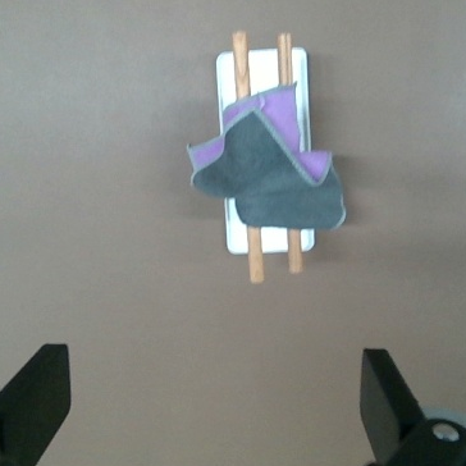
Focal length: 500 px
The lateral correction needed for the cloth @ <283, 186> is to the right.
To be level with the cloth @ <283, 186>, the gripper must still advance thirty centimetres.
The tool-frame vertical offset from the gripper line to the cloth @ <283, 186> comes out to four centimetres up.
